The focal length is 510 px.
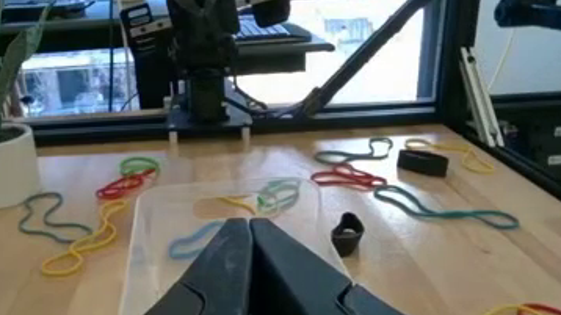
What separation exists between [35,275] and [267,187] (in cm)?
27.3

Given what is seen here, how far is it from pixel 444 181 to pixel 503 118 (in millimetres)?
246

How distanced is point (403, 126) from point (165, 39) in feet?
1.341

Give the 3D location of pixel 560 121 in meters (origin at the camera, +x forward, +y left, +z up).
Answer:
(0.816, -0.403, 0.053)

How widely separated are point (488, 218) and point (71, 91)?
86.86 inches

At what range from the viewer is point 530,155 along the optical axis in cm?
81.5

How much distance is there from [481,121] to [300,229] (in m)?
0.361

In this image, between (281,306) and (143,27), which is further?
(143,27)

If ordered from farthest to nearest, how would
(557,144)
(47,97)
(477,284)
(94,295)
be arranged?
(47,97)
(557,144)
(477,284)
(94,295)

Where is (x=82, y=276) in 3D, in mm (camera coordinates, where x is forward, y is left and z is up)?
(415, 171, -103)

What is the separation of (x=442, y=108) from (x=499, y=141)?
0.361ft

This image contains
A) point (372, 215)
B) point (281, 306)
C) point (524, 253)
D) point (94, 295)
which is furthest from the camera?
point (372, 215)

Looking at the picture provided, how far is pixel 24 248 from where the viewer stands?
17.95 inches

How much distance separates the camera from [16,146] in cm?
53.3

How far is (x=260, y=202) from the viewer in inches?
21.93

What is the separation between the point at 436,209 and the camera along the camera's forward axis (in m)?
0.550

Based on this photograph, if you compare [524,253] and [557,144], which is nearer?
[524,253]

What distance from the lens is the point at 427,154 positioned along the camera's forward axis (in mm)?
648

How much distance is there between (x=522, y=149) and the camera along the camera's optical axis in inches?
31.77

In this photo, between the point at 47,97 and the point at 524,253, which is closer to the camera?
the point at 524,253

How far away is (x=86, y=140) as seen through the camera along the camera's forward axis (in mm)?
740

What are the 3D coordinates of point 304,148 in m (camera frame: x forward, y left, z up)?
(0.725, -0.030, 0.013)

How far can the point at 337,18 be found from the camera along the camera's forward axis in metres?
2.383
